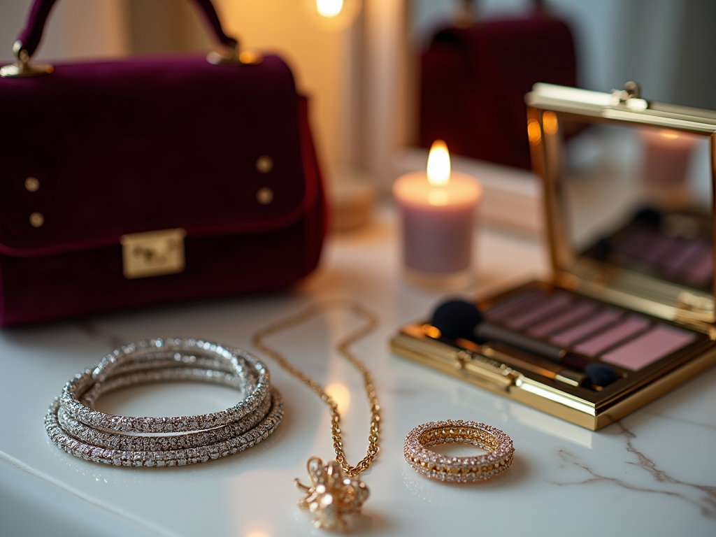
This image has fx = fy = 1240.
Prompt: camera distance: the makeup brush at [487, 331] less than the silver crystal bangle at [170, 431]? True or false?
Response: false

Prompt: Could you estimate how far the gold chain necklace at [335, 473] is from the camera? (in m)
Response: Depth: 0.392 metres.

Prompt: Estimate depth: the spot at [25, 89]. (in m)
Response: 0.478 metres.

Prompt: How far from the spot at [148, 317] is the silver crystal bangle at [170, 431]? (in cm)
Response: About 11.1 centimetres apart.

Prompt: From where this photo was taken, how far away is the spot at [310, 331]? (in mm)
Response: Somewhere near 514 millimetres.

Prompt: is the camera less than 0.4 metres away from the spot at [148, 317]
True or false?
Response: false

